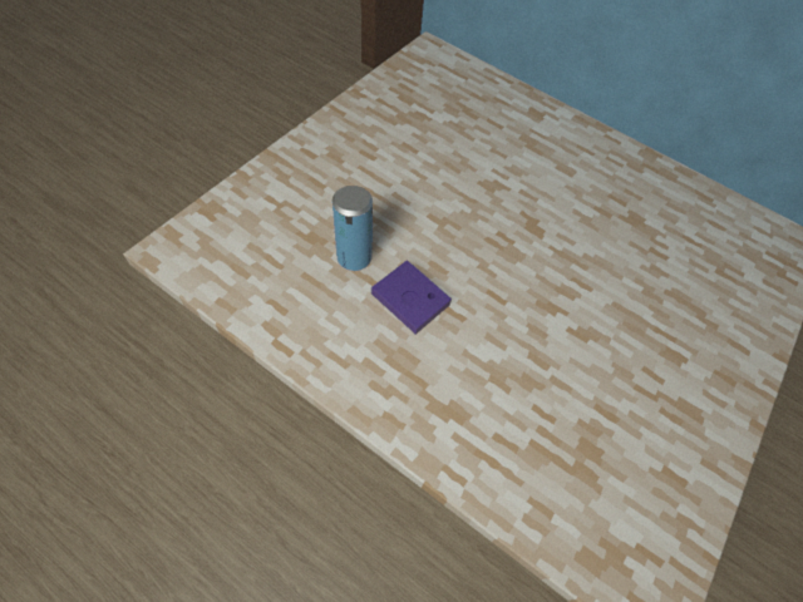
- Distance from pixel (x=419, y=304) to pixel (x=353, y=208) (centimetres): 16.5
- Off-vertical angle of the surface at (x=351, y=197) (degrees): 90
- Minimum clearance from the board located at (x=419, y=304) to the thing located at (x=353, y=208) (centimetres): 3.7
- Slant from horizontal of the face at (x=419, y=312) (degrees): 1
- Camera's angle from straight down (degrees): 31
